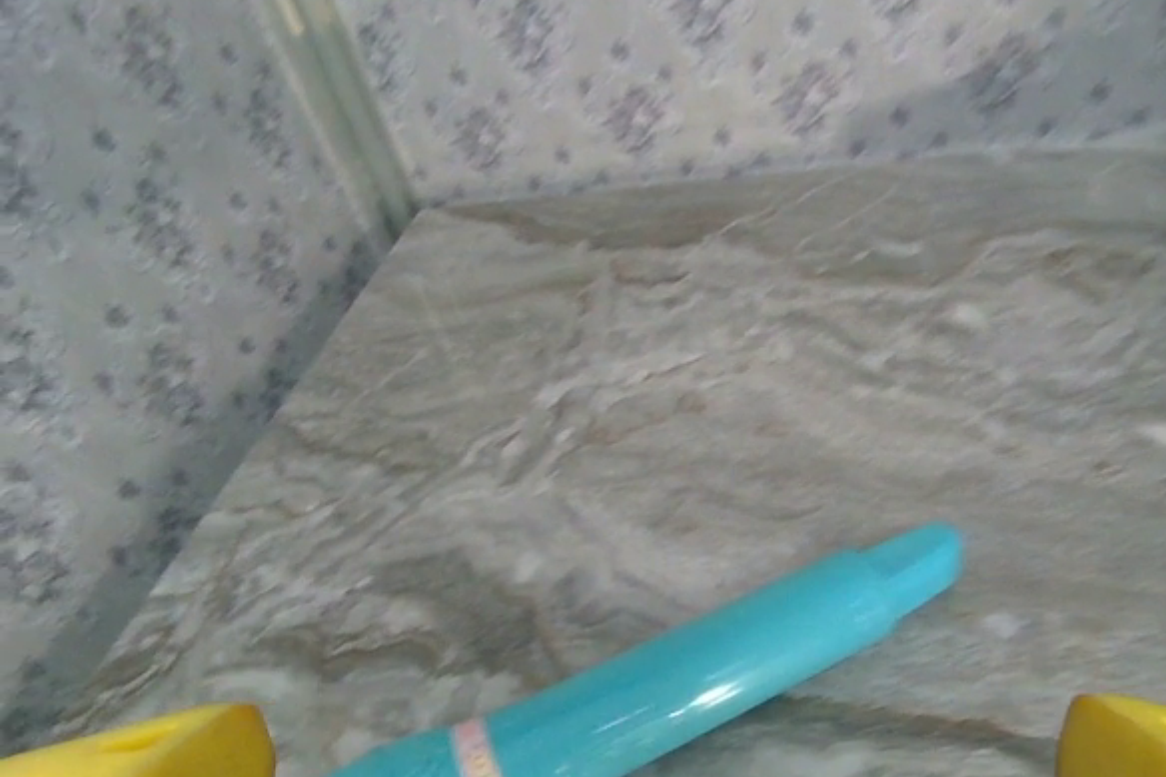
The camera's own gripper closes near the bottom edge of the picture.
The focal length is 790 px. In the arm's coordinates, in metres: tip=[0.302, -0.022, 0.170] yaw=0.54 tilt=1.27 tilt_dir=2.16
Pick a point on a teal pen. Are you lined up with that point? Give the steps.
Teal pen: pixel (639, 710)
Spot straight below the gripper: below the image
Offset right in the image ≈ -0.027 m
Offset up in the image ≈ 0.073 m
Image right, in the arm's axes = (cos(yaw), sin(yaw)) = (cos(0.54), sin(0.54)) = (0.858, 0.514)
Image up, in the arm's axes = (-sin(yaw), cos(yaw)) = (-0.514, 0.858)
Move = offset right × image right + offset up × image up = -0.027 × (0.858, 0.514) + 0.073 × (-0.514, 0.858) = (-0.061, 0.049) m
Goal = tip + move = (0.302, -0.022) + (-0.061, 0.049) = (0.241, 0.027) m
Distance to move = √((-0.061)² + 0.049²) = 0.078 m
Lined up (within 0.02 m)? 0.078 ≥ 0.02, so no
